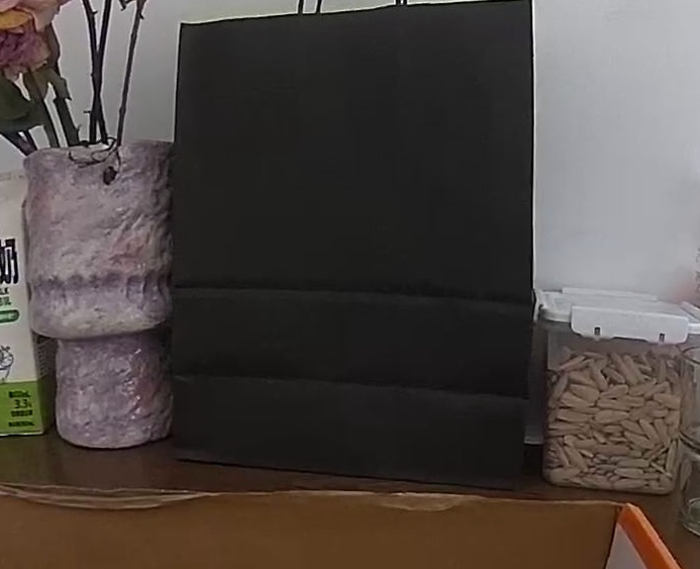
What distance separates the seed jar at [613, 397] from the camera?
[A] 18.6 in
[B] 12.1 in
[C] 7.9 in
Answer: A
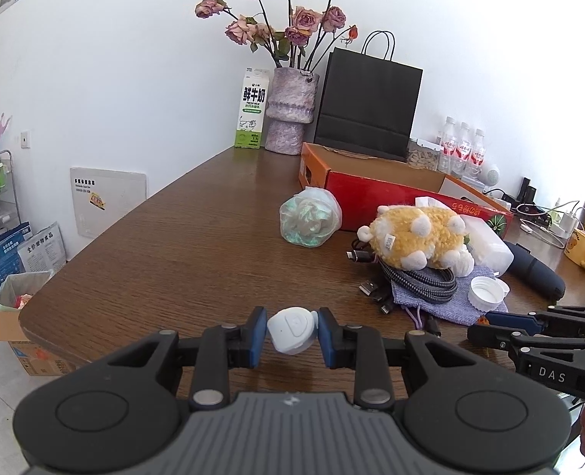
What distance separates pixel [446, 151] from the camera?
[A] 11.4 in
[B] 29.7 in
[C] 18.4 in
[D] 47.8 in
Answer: B
